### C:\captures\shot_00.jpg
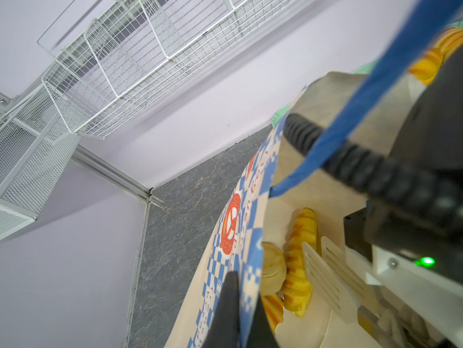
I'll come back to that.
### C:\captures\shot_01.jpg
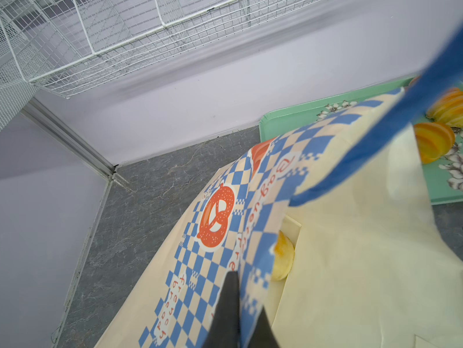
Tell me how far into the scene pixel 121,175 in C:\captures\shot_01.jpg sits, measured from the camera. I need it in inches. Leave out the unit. 24.2
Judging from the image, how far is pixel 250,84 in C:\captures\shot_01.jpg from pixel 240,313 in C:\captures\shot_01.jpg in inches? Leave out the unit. 20.0
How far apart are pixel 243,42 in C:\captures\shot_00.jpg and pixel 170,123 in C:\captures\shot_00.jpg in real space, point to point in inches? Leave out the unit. 11.0
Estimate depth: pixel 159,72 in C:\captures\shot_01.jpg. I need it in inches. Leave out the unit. 18.4
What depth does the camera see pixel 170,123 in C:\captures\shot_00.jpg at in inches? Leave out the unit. 22.4
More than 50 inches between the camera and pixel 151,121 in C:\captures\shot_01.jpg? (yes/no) no
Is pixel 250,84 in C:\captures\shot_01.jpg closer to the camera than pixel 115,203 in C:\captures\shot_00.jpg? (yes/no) yes
